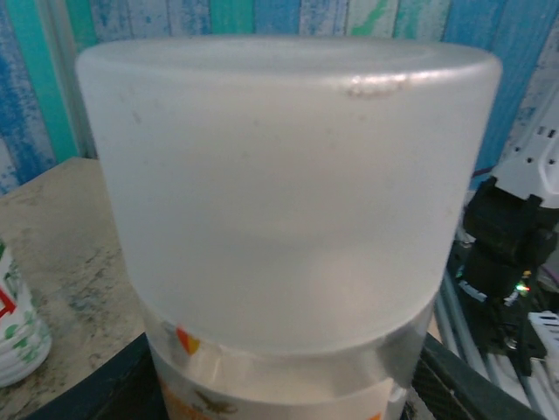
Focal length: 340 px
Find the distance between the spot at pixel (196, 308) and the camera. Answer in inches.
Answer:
It's 2.1 inches away.
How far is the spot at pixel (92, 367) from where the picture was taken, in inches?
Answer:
Maybe 13.0 inches.
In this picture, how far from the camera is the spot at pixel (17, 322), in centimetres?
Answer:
About 29.1 centimetres from the camera.
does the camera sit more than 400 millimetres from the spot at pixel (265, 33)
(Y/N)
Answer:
Y
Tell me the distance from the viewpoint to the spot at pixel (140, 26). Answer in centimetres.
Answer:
Roughly 65.0 centimetres from the viewpoint.
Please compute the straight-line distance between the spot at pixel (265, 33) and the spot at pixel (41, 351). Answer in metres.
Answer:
Best guess: 0.572 metres.
